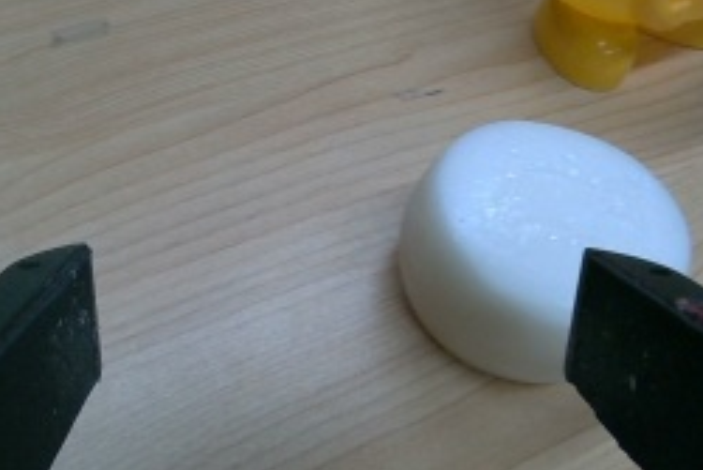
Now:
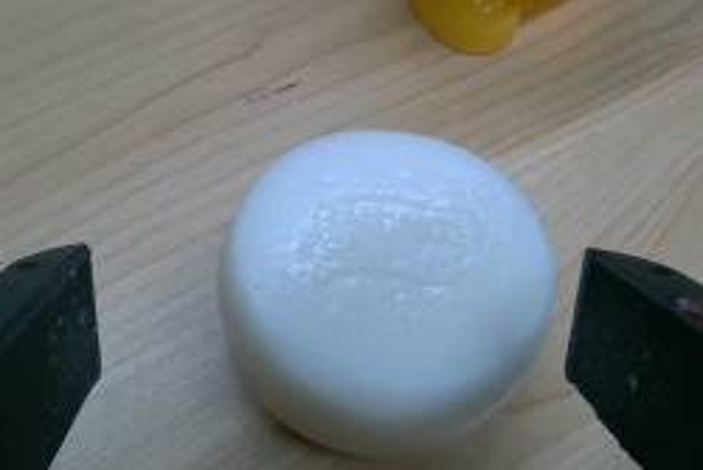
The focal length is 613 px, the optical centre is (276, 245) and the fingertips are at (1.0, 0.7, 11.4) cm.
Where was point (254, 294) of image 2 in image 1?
[458, 225]
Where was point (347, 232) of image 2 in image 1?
[529, 191]
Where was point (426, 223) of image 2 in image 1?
[590, 194]
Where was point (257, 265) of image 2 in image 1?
[459, 205]
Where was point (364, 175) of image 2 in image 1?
[540, 153]
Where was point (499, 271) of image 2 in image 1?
[649, 234]
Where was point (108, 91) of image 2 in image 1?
[282, 74]
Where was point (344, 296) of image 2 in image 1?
[530, 236]
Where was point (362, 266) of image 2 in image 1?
[543, 217]
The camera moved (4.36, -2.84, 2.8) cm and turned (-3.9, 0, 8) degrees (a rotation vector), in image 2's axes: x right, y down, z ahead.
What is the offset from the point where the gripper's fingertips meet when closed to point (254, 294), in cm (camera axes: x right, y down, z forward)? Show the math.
Match in image 1: (458, 225)
Lens distortion: small
Without the rotation = (458, 225) rotated by (3.9, 0, -8) degrees = (452, 158)
Disparity in x = 452 − 254 = 198 px
Pixels from centre = 452 − 276 = 176 px
Depth = (focal length × move right − pixels from centre × move ahead) ÷ disparity = (613 × 4.36 − 176 × 2.8) ÷ 198 = (2672.68 − 492.8) ÷ 198 = 2179.88 ÷ 198 = 11.0 cm
Right of the camera = (x − centre x) × depth ÷ focal length = (254 − 276) × 11.0 ÷ 613 = -0.4 cm
Down from the camera = (y − centre y) × depth ÷ focal length = (294 − 245) × 11.0 ÷ 613 = 0.9 cm
Offset = (right, down, depth) − fingertips = (-0.4, 0.9, 11.0) − (1.0, 0.7, 11.4) = (-1.4, 0.2, -0.4) cm
Is that point where the fingertips would close? yes
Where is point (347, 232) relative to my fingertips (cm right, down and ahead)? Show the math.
Match in image 1: (529, 191)
Lens distortion: small
Without the rotation = (529, 191) rotated by (3.9, 0, -8) degrees = (519, 114)
Disparity in x = 519 − 347 = 172 px
Pixels from centre = 519 − 276 = 243 px
Depth = (focal length × move right − pixels from centre × move ahead) ÷ disparity = (613 × 4.36 − 243 × 2.8) ÷ 172 = (2672.68 − 680.4) ÷ 172 = 1992.28 ÷ 172 = 11.6 cm
Right of the camera = (x − centre x) × depth ÷ focal length = (347 − 276) × 11.6 ÷ 613 = 1.3 cm
Down from the camera = (y − centre y) × depth ÷ focal length = (232 − 245) × 11.6 ÷ 613 = -0.2 cm
Offset = (right, down, depth) − fingertips = (1.3, -0.2, 11.6) − (1.0, 0.7, 11.4) = (0.3, -0.9, 0.2) cm
Is that point where the fingertips would close? maybe
